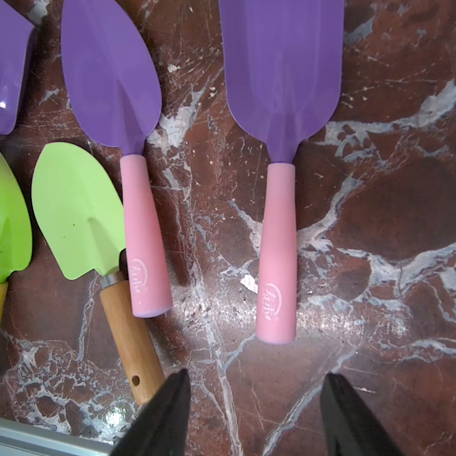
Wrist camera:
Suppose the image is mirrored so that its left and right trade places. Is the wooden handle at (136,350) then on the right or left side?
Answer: Right
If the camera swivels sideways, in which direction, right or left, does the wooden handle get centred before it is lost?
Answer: Left
